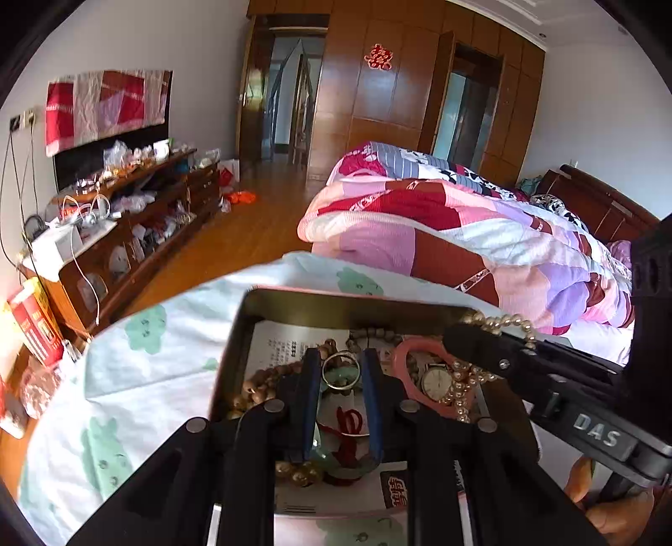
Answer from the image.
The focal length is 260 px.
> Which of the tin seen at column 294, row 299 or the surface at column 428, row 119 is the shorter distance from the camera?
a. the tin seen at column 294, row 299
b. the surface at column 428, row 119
a
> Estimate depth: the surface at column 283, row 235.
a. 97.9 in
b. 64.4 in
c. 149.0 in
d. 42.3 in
b
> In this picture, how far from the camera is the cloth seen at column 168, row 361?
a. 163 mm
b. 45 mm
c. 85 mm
a
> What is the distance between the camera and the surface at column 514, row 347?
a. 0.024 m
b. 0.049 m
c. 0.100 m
c
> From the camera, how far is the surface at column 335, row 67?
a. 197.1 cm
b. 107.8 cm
a
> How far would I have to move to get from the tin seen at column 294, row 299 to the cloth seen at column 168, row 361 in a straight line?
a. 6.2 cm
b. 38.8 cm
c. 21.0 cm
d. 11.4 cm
d
